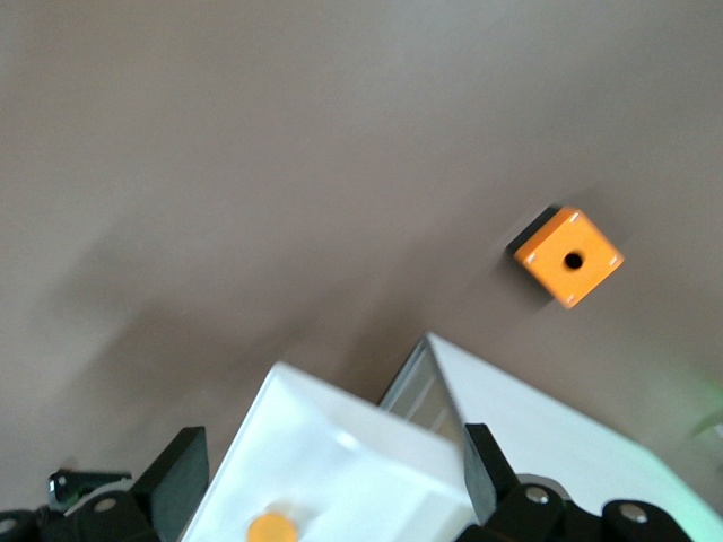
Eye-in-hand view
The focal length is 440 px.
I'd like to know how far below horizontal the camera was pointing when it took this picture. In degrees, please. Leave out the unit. 74
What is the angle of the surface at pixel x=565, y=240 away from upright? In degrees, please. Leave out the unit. 89
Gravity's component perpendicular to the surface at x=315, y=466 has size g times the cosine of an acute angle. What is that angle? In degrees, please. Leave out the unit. 1
